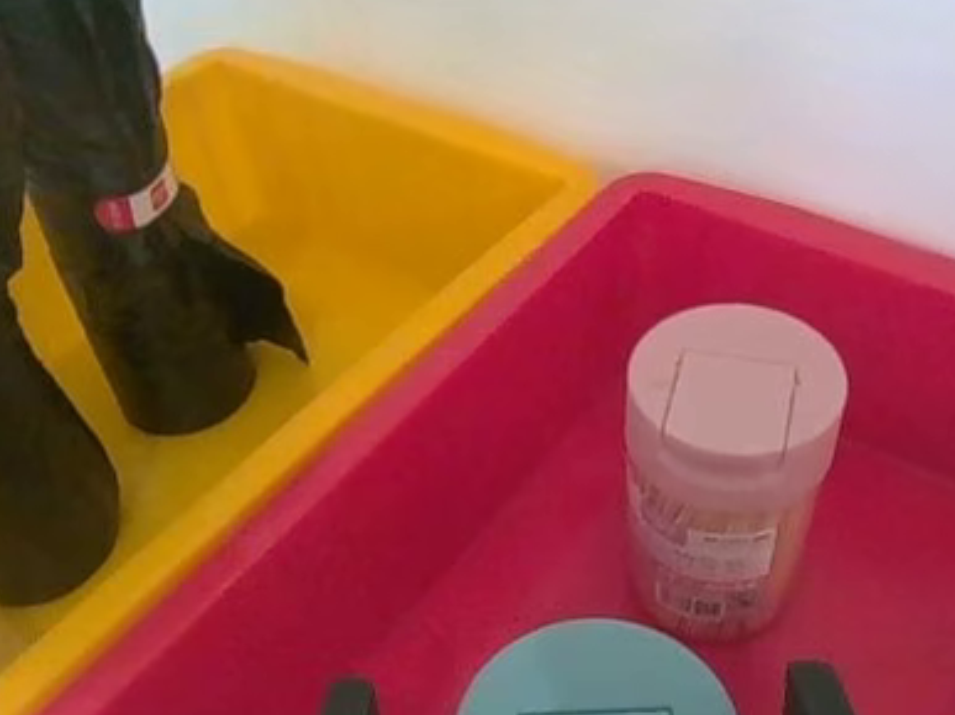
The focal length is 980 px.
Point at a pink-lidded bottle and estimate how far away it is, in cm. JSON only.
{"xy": [739, 388], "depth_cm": 21.6}
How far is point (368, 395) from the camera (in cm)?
24.1
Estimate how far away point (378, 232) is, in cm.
37.2
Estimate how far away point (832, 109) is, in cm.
26.3
